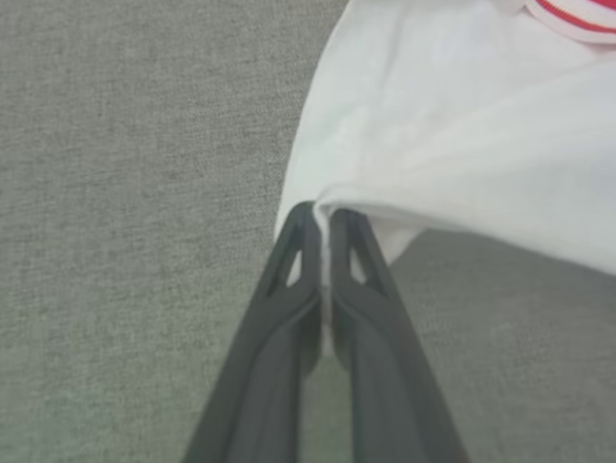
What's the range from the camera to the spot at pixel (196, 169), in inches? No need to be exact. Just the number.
7
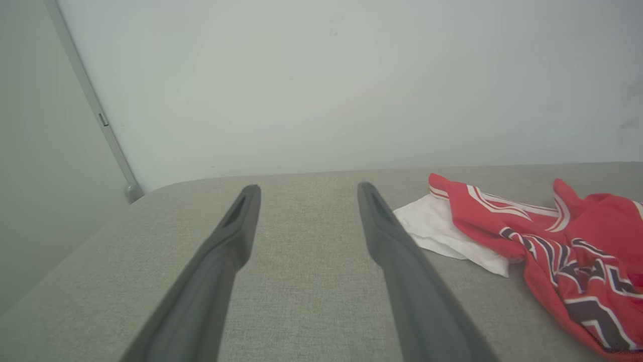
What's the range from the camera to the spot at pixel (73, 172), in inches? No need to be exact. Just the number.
23
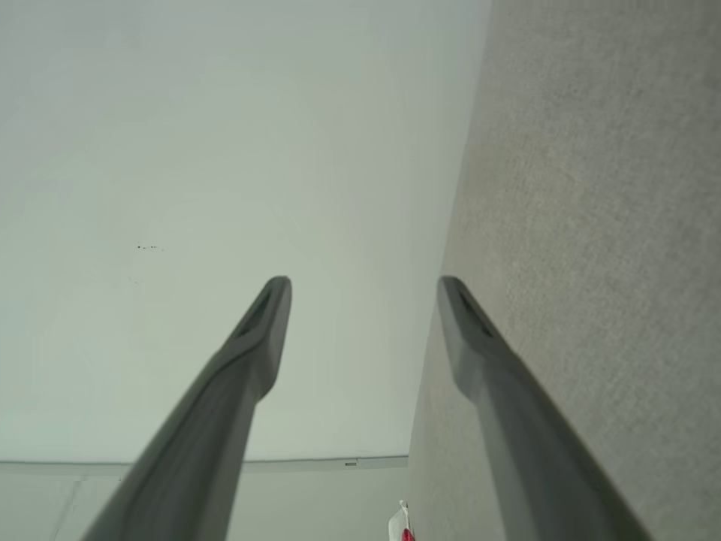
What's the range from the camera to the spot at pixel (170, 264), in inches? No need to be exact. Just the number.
28
